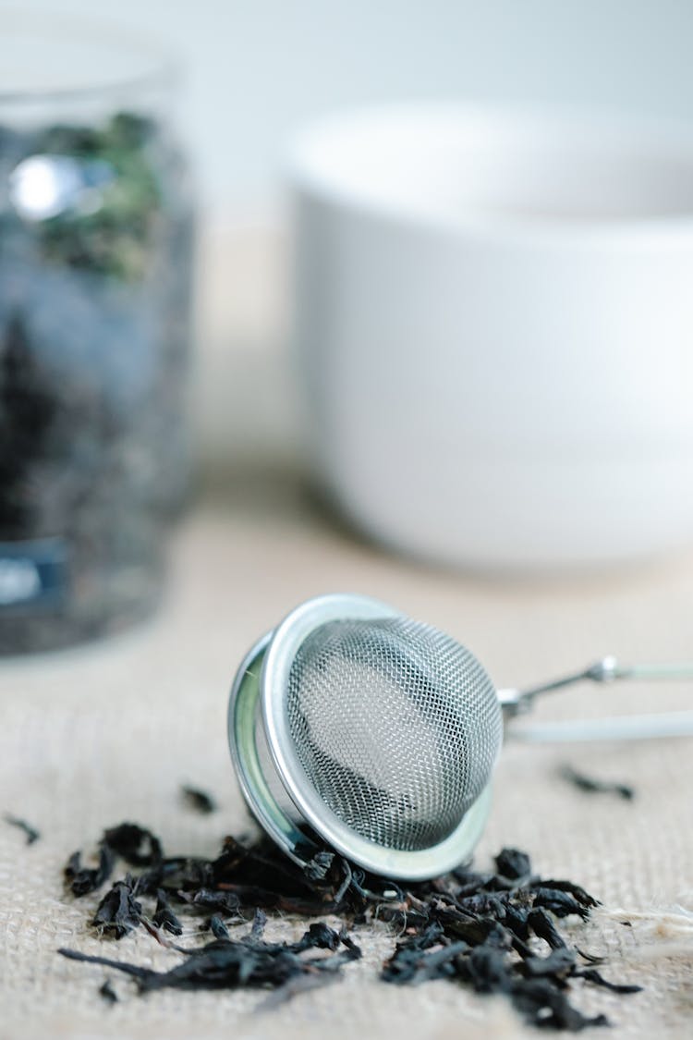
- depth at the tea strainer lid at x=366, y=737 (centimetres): 35
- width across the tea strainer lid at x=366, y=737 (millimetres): 47
